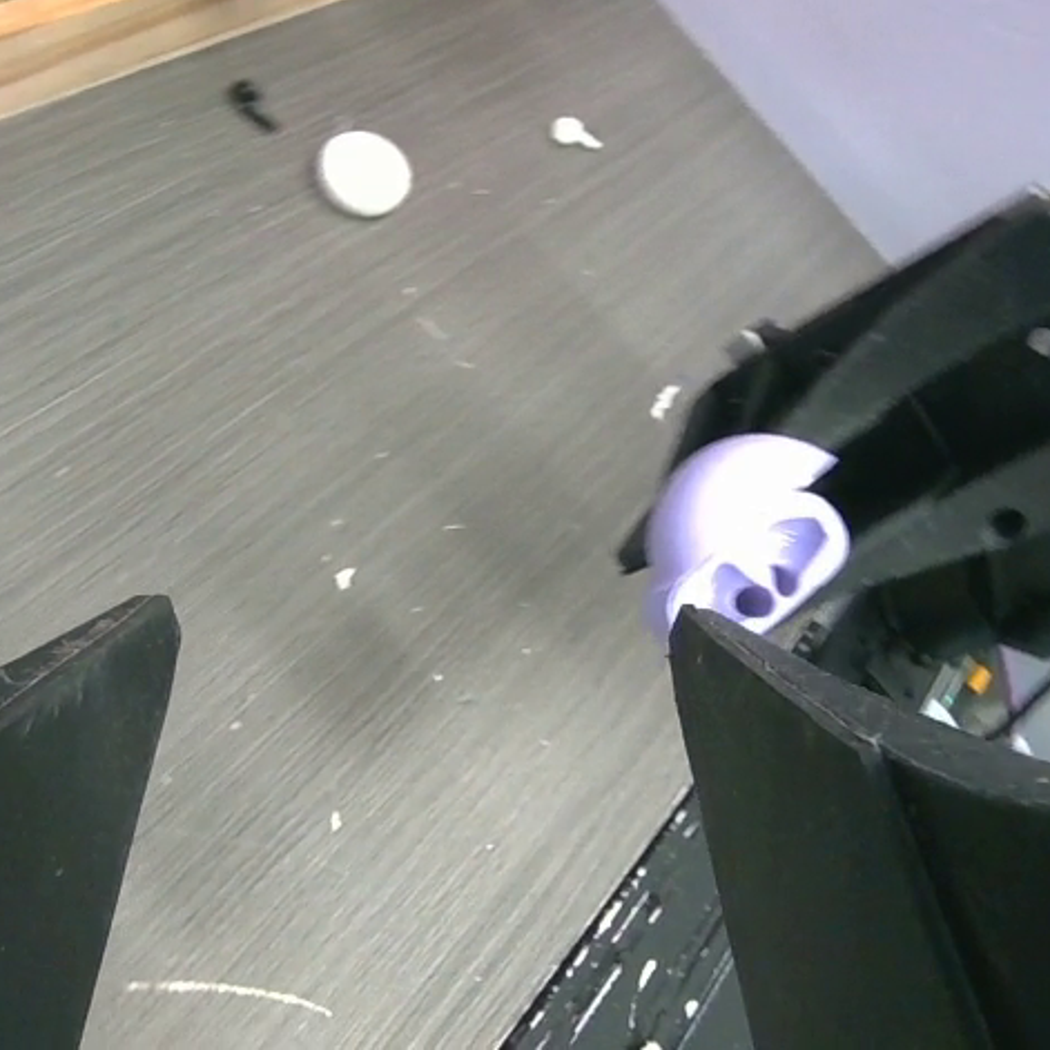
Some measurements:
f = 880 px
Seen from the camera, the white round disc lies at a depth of 0.474 m.
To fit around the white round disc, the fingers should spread 0.052 m.
